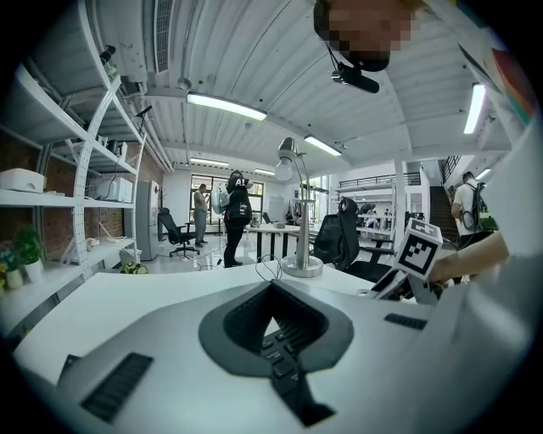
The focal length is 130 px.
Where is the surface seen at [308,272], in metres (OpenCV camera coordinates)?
(0.124, 0.190, 0.412)

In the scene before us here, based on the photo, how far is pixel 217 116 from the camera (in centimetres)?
209.4

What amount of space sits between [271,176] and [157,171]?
13.645 feet

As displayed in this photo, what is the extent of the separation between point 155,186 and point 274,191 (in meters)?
4.04

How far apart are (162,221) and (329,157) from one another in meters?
4.92

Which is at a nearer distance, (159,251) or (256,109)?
(256,109)

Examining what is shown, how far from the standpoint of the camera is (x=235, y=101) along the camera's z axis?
1.39 m

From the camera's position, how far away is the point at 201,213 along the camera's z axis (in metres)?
3.10

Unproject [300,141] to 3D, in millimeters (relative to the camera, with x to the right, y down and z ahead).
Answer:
(758, -2041, 3075)

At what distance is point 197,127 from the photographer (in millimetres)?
2345

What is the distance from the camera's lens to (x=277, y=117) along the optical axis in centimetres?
218.2

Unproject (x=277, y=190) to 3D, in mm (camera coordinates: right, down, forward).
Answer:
(196, -1132, 5231)

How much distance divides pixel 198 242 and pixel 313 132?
4.05m

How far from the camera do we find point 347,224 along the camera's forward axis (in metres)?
1.04

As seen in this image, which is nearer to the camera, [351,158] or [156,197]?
[156,197]

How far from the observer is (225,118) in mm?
2180

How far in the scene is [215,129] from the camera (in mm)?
2513

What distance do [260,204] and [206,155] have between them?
267.5 centimetres

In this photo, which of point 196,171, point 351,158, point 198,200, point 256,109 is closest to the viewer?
point 256,109

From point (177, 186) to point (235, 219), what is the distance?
413.0 centimetres

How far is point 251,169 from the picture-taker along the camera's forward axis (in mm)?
4772

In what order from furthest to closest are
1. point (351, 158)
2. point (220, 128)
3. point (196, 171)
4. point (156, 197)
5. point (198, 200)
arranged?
point (196, 171), point (351, 158), point (198, 200), point (220, 128), point (156, 197)

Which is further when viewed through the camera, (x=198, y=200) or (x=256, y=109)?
(x=198, y=200)
